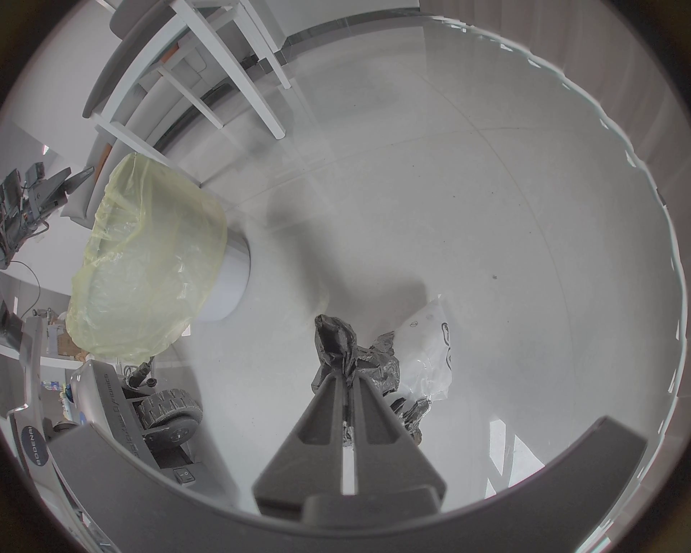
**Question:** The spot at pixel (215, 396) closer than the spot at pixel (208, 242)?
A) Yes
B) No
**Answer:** B

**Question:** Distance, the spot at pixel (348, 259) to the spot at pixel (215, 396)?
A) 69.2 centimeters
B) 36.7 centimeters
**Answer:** B

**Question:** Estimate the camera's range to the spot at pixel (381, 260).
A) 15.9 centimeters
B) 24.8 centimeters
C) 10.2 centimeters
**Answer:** B

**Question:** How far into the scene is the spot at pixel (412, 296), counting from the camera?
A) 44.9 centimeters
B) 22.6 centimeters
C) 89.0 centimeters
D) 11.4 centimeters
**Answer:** B

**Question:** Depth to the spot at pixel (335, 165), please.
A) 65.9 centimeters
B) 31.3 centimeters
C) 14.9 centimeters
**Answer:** B

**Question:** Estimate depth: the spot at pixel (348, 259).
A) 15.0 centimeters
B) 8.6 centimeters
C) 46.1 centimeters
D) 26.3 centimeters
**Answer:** D

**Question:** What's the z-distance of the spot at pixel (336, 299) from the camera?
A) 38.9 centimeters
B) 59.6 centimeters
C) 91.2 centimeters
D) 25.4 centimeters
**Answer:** D

